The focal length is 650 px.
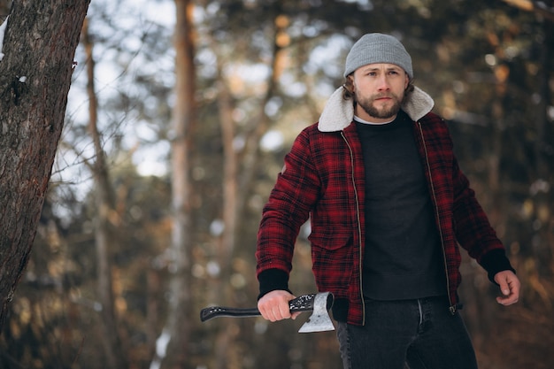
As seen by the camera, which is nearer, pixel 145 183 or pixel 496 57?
pixel 496 57

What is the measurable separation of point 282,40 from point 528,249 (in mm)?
6243

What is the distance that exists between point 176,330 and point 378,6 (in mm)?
6131

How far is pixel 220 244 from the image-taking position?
17703 mm

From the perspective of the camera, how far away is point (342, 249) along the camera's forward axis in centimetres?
265

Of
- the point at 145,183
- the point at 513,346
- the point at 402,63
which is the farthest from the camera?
the point at 145,183

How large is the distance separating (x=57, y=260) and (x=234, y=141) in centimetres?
1017

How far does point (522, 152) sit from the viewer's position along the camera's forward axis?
1059cm

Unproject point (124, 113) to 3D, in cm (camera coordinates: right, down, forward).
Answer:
(-92, -43, 391)

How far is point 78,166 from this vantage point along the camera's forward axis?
12.8 ft

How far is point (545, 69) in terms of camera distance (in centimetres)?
938

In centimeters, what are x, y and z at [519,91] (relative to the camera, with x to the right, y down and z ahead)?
(401, -154, 1070)

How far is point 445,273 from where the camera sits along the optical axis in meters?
2.69

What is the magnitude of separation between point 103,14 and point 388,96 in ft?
14.7

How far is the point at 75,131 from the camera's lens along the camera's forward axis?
9.93 m

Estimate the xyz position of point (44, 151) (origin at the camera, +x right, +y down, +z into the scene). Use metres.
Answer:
(-0.96, -0.14, 2.68)

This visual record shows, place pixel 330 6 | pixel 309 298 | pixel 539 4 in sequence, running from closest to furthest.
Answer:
1. pixel 309 298
2. pixel 539 4
3. pixel 330 6

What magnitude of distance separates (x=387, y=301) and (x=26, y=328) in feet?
12.6

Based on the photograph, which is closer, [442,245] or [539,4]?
[442,245]

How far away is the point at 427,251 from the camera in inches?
106

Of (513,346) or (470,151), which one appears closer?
(513,346)

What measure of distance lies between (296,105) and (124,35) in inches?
344

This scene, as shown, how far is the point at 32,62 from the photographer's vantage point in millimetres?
2633
